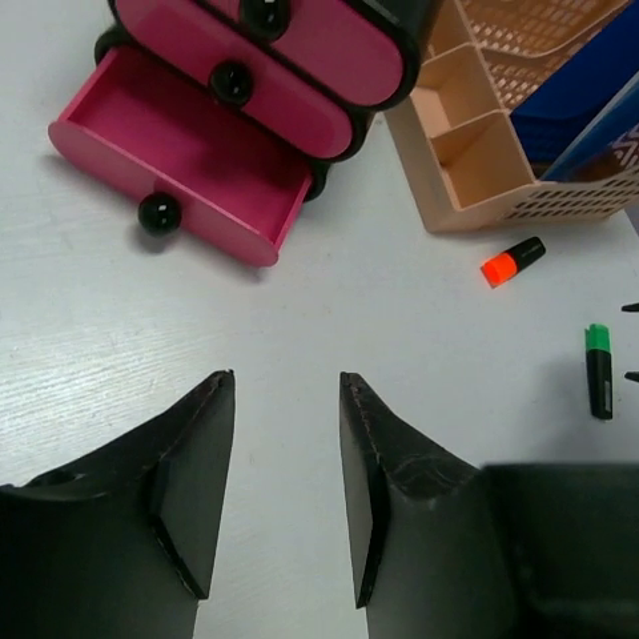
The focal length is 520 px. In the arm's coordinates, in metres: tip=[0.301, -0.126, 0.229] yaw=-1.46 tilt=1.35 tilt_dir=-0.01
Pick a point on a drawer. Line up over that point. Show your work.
Drawer: pixel (144, 129)
Going straight down, the gripper lands at: (137, 481)
Offset right in the image ≈ -0.034 m
Offset up in the image ≈ 0.257 m
Image right, in the arm's axes = (cos(yaw), sin(yaw)) = (cos(-1.46), sin(-1.46)) = (0.111, -0.994)
Image up, in the arm's axes = (-sin(yaw), cos(yaw)) = (0.994, 0.111)
Move = offset right × image right + offset up × image up = -0.034 × (0.111, -0.994) + 0.257 × (0.994, 0.111) = (0.252, 0.062) m
Target = tip + move = (0.301, -0.126) + (0.252, 0.062) = (0.553, -0.064) m
Distance to move = √(0.252² + 0.062²) = 0.260 m
Lined up already (within 0.02 m)? 0.260 ≥ 0.02, so no
